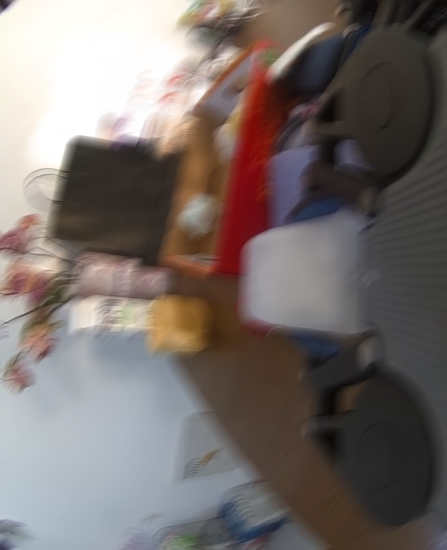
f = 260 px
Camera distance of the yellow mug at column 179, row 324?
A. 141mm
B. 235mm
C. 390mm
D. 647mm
C
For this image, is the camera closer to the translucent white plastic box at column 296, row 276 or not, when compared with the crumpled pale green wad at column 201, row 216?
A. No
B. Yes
B
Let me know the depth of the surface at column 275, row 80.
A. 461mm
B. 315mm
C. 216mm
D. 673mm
C
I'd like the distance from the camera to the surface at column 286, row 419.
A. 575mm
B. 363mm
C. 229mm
C
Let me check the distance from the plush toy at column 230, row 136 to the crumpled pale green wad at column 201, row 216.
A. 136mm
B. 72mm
A
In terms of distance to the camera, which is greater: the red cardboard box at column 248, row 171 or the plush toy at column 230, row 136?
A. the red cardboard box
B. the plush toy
B
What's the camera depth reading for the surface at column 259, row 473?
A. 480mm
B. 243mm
B
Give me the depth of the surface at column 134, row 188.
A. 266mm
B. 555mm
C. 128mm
B
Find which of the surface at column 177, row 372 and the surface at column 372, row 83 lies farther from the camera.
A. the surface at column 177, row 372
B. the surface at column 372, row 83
A
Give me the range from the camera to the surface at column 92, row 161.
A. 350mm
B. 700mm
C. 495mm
C
